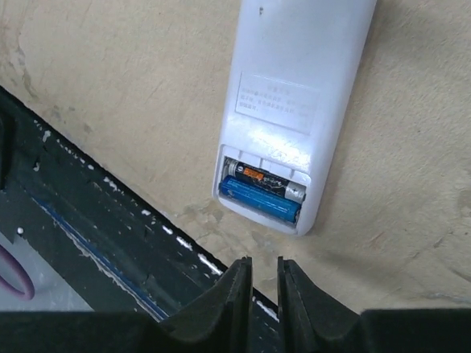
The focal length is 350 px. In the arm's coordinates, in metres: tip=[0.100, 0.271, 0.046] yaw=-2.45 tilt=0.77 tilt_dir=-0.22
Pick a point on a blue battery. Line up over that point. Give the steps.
Blue battery: at (278, 207)
Spot straight below the gripper: (301, 235)
Error right in the image ≈ -0.005 m
Error up in the image ≈ 0.017 m
Image right, in the arm's axes = (cos(yaw), sin(yaw)) = (cos(-2.45), sin(-2.45)) = (-0.770, -0.638)
Image up, in the arm's axes = (-sin(yaw), cos(yaw)) = (0.638, -0.770)
Move = error right * image right + error up * image up = -0.005 * (-0.770, -0.638) + 0.017 * (0.638, -0.770) = (0.015, -0.010) m
Goal = tip + move = (0.100, 0.271) + (0.015, -0.010) = (0.115, 0.261) m
Distance to move = sqrt(0.015^2 + (-0.010)^2) = 0.018 m
Lined up before the move (within 0.02 m)? 0.018 < 0.02, so yes
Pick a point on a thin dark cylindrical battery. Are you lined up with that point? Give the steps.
Thin dark cylindrical battery: at (274, 184)
Spot straight below the gripper: (301, 235)
Error right in the image ≈ -0.008 m
Error up in the image ≈ 0.028 m
Image right, in the arm's axes = (cos(yaw), sin(yaw)) = (cos(-2.45), sin(-2.45)) = (-0.770, -0.638)
Image up, in the arm's axes = (-sin(yaw), cos(yaw)) = (0.638, -0.770)
Move = error right * image right + error up * image up = -0.008 * (-0.770, -0.638) + 0.028 * (0.638, -0.770) = (0.024, -0.016) m
Goal = tip + move = (0.100, 0.271) + (0.024, -0.016) = (0.124, 0.255) m
Distance to move = sqrt(0.024^2 + (-0.016)^2) = 0.029 m
Lined up (within 0.02 m)? 0.029 >= 0.02, so no
